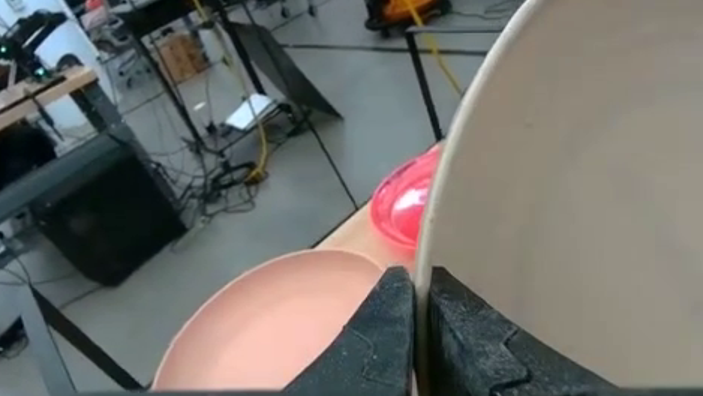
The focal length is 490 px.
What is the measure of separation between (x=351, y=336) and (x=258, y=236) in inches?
86.33

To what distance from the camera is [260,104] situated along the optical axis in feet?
9.96

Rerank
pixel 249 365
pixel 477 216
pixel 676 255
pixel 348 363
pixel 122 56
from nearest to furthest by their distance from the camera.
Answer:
pixel 348 363 < pixel 477 216 < pixel 676 255 < pixel 249 365 < pixel 122 56

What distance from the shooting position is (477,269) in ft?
0.39

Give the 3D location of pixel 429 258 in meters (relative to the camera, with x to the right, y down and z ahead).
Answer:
(0.017, 0.014, 0.107)

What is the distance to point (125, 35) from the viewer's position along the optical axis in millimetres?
2777

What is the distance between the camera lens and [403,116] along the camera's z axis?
2.67 metres

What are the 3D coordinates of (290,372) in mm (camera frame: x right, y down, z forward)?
(-45, 129, 357)

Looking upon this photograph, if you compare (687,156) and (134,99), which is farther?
(134,99)

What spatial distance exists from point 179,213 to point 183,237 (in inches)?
4.76

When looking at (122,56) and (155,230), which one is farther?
(122,56)

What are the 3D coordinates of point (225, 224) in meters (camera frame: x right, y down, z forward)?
(-0.614, 0.131, 2.407)

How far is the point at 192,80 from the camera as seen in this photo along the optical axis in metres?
3.58

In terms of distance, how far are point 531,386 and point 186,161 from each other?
9.658ft

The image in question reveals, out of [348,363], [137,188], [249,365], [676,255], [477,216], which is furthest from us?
[137,188]

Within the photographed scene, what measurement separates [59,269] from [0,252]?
0.26m

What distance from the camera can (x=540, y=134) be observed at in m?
0.13

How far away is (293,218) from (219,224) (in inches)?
16.88

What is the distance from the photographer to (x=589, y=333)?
13.3cm

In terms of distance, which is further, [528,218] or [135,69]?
[135,69]

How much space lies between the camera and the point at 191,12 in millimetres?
2836

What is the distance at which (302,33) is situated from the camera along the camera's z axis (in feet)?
15.27

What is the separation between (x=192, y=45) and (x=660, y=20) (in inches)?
145.49
